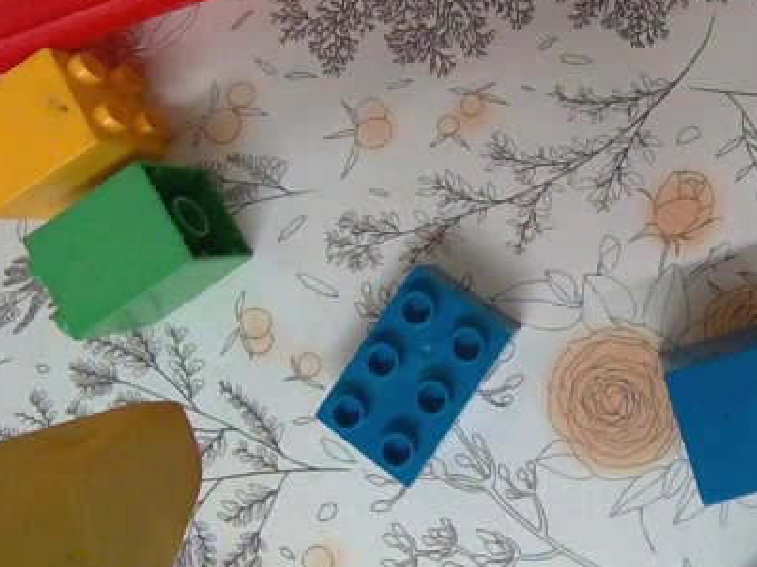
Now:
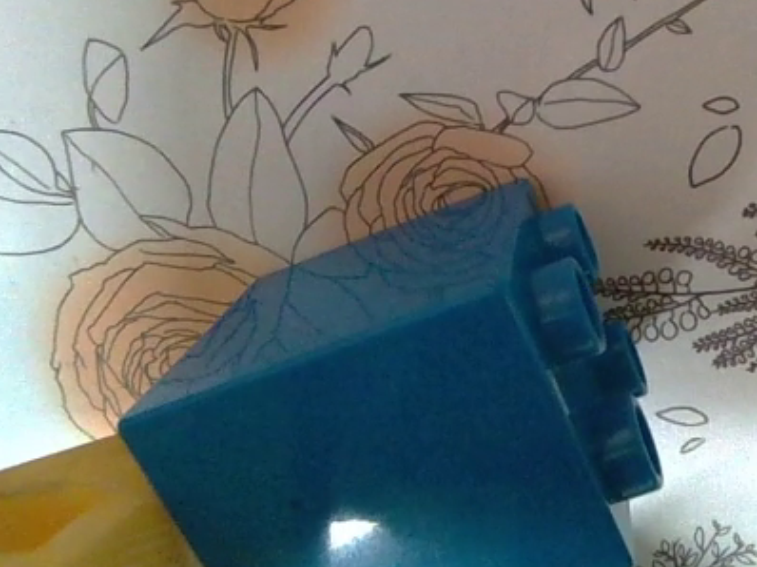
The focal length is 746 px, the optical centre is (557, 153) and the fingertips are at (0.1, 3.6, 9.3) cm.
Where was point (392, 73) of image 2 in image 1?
[736, 262]
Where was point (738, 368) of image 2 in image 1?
out of view
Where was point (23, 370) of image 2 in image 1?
[533, 389]
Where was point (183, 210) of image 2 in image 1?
[631, 315]
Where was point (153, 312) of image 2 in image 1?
[604, 365]
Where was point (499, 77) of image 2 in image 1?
out of view
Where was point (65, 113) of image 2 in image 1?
[587, 266]
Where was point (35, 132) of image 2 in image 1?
[571, 273]
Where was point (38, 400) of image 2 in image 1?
[536, 406]
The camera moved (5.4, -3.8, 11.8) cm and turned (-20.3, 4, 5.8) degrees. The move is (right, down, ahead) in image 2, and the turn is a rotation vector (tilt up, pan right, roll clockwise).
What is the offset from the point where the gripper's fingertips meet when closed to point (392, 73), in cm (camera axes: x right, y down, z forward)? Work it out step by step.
Same point in image 1: (736, 262)
Lens distortion: small
Corrected for the turn = (736, 262) rotated by (20.3, -4, -5.8) degrees = (680, -21)
Shift in x = 680 - 392 = 288 px
Pixels from centre = 680 - 557 = 123 px
Depth = (focal length * move right - pixels from centre * move ahead) / shift = (746 * 5.4 - 123 * 11.8) / 288 = (4028.4 - 1451.4) / 288 = 2577 / 288 = 8.9 cm
Right of the camera = (x - centre x) * depth / focal length = (392 - 557) * 8.9 / 746 = -2.0 cm
Down from the camera = (y - centre y) * depth / focal length = (73 - 153) * 8.9 / 746 = -1.0 cm
From the fingertips = (right, down, depth) - fingertips = (-2.0, -1.0, 8.9) - (0.1, 3.6, 9.3) = (-2.1, -4.6, -0.4) cm
Between the fingers? no
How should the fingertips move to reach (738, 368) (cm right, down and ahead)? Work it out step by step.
Same point in image 1: out of view, so can't triangulate
Depth ~ 9.8 cm
Right of the camera = (x - centre x) * depth / focal length = (738 - 557) * 9.8 / 746 = 2.4 cm
Down from the camera = (y - centre y) * depth / focal length = (368 - 153) * 9.8 / 746 = 2.8 cm
From the fingertips = (right, down, depth) - fingertips = (2.4, 2.8, 9.8) - (0.1, 3.6, 9.3) = (2.3, -0.8, 0.5) cm
Between the fingers? maybe
